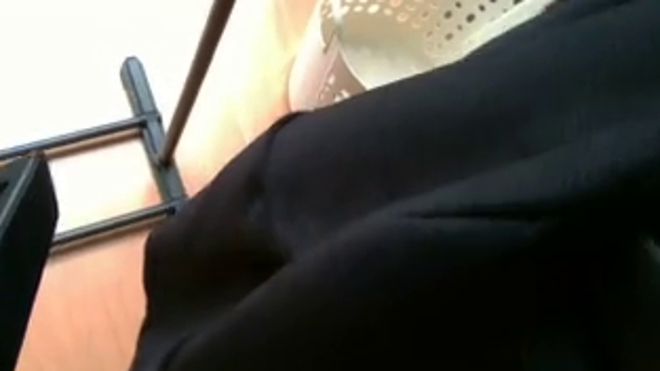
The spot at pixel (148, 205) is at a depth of 1.168 m.
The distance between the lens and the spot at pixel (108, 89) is 1.216 m.
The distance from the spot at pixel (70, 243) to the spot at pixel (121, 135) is 0.213 m.
